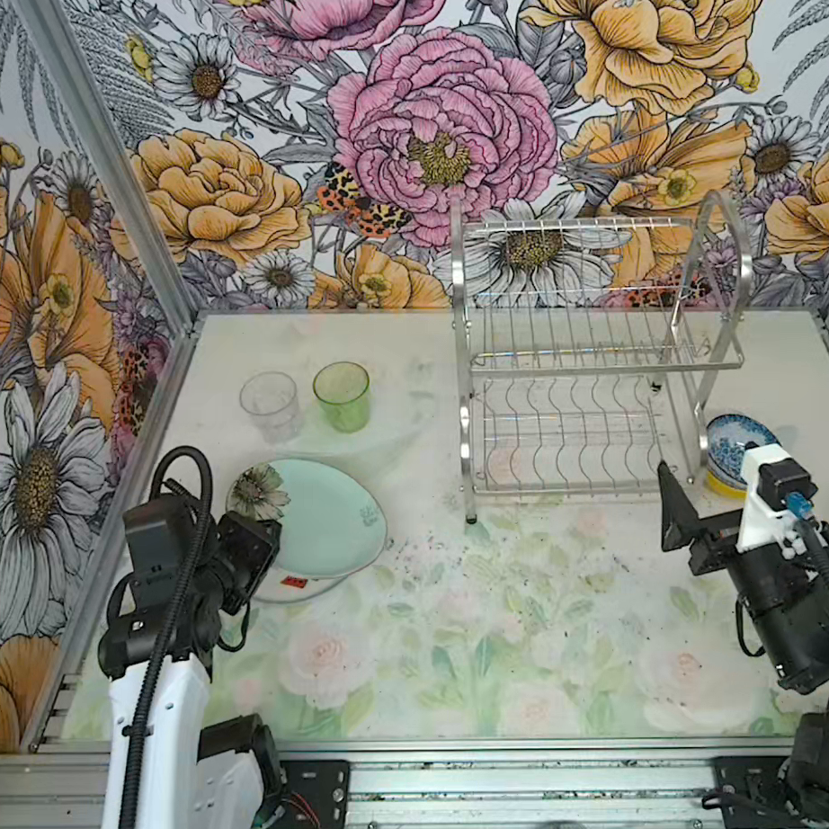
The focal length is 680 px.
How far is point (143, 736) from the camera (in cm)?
48.6
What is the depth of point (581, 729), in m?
0.804
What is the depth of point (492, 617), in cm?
88.9
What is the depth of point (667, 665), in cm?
85.1
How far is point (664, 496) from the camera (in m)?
0.649
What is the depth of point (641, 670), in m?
0.849
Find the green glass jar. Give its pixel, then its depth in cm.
(337, 389), 103.6 cm
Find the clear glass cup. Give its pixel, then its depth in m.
(276, 410), 1.001 m
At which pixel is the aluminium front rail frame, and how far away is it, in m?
(13, 803), 0.780 m
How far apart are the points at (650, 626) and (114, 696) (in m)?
0.621
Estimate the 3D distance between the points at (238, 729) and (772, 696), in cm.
61.3
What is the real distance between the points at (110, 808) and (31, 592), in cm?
50.9
